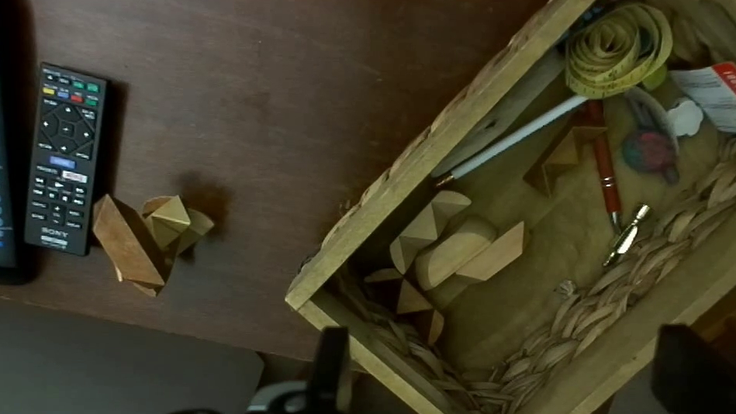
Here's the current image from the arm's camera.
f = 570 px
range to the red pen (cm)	42.4
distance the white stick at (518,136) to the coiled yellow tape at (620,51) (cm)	8.2
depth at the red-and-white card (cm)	35.7
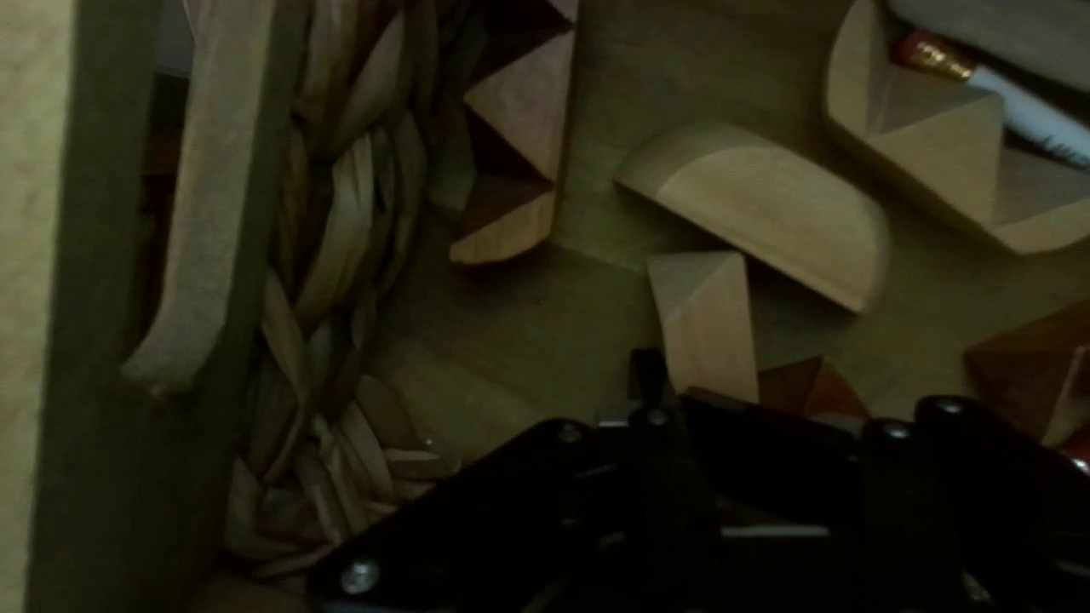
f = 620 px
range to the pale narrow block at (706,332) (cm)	14.1
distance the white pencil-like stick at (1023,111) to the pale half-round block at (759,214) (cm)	6.3
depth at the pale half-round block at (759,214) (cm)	13.9
